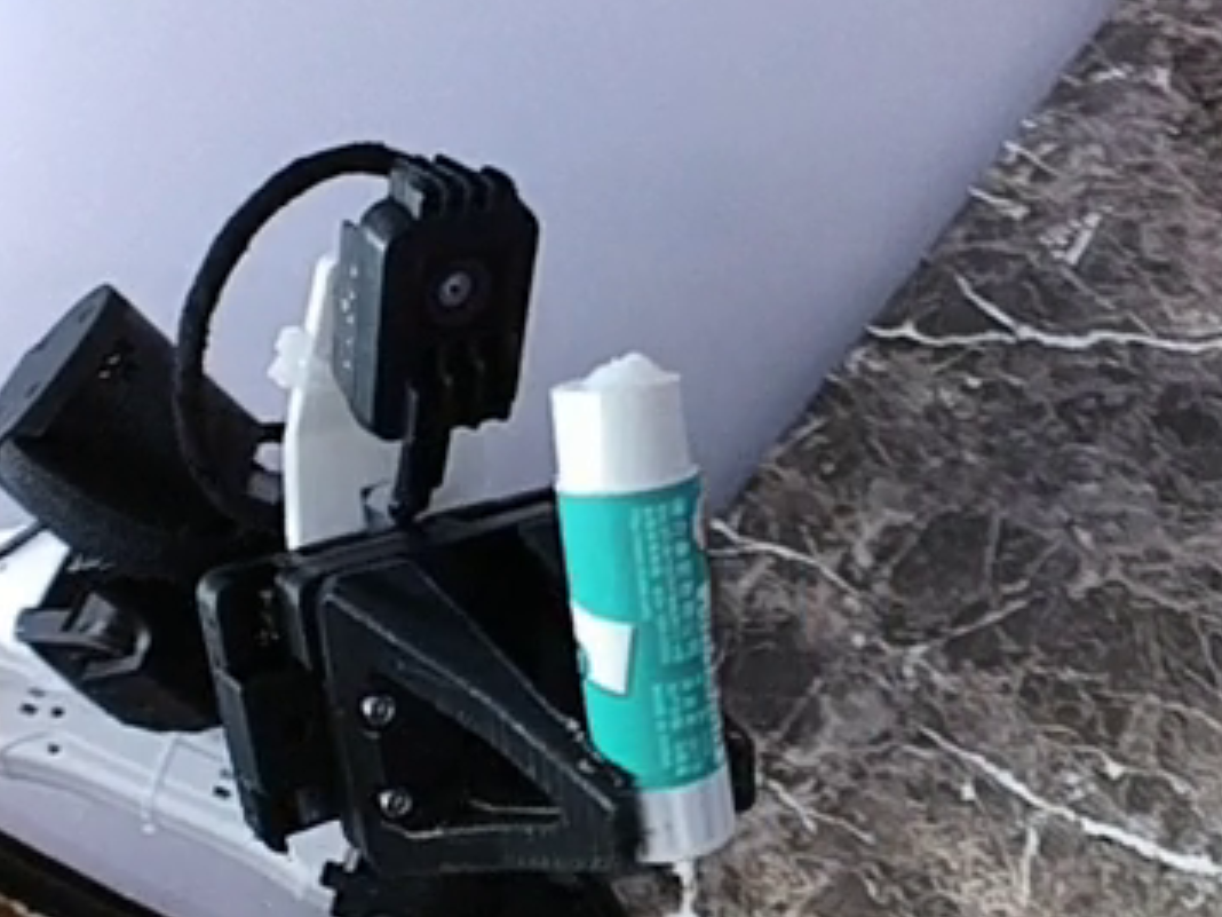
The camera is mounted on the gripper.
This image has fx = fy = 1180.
distance between the teal-and-white glue stick at (633, 492) and the teal label at (640, 582): 1.4 cm
the teal label est. width: 2.1 cm
width of the teal-and-white glue stick: 2.2 cm
longest side of the teal-and-white glue stick: 8.6 cm
